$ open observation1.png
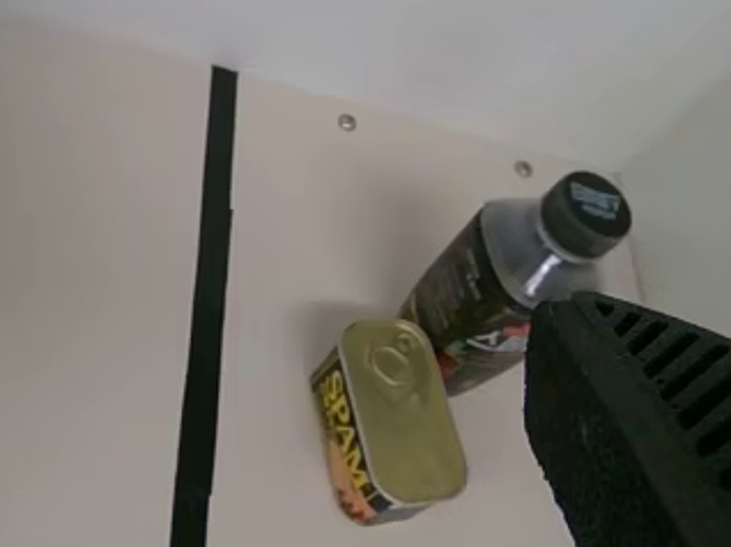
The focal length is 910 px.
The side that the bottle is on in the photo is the right.
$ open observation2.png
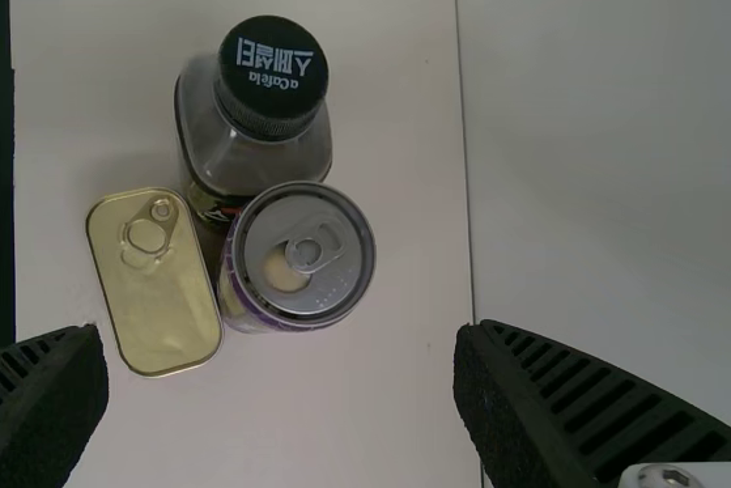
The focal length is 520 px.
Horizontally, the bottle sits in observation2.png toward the left.
